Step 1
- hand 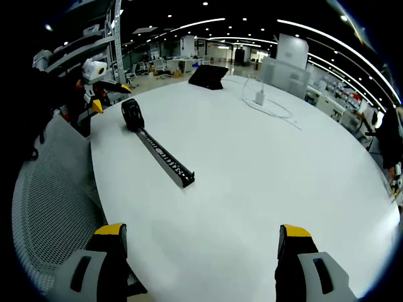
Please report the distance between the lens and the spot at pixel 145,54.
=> That's 387.7 centimeters.
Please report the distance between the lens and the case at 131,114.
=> Maybe 31.3 centimeters.
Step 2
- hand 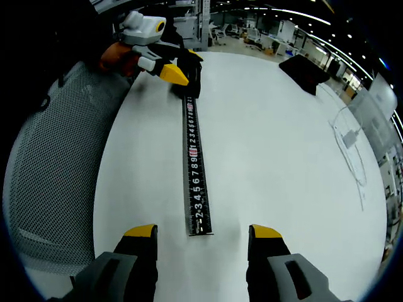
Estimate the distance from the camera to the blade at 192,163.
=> Somewhere near 16.7 centimeters.
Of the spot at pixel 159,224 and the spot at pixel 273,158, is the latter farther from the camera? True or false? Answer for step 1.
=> true
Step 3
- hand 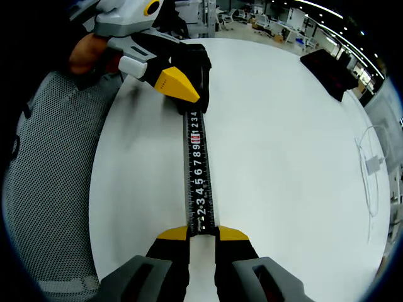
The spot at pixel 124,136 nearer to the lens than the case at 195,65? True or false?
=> false
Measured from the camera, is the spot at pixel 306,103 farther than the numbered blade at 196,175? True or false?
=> true
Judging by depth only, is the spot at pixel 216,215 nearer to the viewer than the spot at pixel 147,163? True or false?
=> true
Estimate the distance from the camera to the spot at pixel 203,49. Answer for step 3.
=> 13.1 centimeters.
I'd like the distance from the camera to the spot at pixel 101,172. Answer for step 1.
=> Approximately 22.9 centimeters.
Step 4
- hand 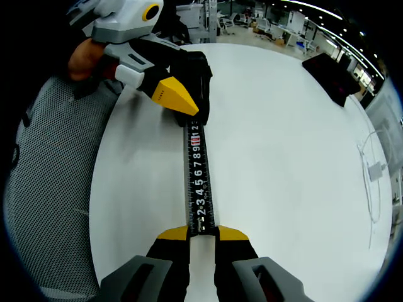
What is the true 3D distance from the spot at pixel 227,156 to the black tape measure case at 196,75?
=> Estimated: 10.5 centimeters.
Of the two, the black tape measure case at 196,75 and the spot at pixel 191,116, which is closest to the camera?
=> The black tape measure case at 196,75 is closest.
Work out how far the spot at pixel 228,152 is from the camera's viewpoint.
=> That's 16.2 centimeters.
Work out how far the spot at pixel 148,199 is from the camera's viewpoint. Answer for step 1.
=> The camera is 19.5 centimeters from the spot at pixel 148,199.
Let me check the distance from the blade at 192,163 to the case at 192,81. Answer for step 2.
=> approx 16.8 centimeters
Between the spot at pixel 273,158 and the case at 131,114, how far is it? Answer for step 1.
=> Straight line: 37.2 centimeters.
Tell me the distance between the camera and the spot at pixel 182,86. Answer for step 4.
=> It's roughly 12.5 centimeters from the lens.
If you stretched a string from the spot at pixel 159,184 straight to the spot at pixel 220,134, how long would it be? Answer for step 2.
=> Around 11.7 centimeters.
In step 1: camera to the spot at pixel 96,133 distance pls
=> Looks like 34.4 centimeters.
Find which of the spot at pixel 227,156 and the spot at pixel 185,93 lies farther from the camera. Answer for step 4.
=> The spot at pixel 227,156, by depth.
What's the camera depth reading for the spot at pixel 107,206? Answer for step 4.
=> 13.4 centimeters, roughly.
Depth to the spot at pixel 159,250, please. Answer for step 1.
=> That's 14.0 centimeters.
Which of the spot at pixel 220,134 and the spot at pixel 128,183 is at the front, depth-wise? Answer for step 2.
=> It looks like the spot at pixel 128,183 is nearer.
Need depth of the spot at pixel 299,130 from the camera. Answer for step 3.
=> That's 16.8 centimeters.
